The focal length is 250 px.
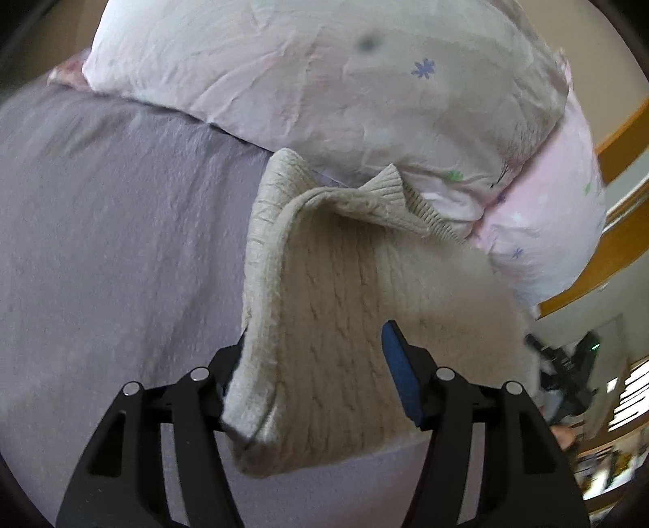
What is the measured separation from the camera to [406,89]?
0.462 ft

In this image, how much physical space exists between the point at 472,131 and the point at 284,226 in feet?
0.642

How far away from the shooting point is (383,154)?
0.186 m

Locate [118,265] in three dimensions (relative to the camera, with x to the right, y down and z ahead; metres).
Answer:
(-0.102, 0.000, 0.093)

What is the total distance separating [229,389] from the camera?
6.9cm

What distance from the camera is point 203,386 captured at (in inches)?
2.65

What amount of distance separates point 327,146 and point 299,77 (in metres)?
0.062

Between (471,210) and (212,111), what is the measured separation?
28.3cm

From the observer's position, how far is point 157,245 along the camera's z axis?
111mm

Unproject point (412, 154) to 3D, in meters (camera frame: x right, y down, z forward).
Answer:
(0.074, -0.093, 0.188)

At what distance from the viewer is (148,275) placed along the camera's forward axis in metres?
0.101

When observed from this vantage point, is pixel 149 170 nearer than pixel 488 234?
Yes

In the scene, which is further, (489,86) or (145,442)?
(489,86)

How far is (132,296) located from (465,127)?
0.873ft

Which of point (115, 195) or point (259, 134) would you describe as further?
point (259, 134)

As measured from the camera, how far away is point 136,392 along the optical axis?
57 mm

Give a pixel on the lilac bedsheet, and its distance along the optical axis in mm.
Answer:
[122,252], 96 mm

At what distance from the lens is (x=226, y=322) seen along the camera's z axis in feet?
0.386
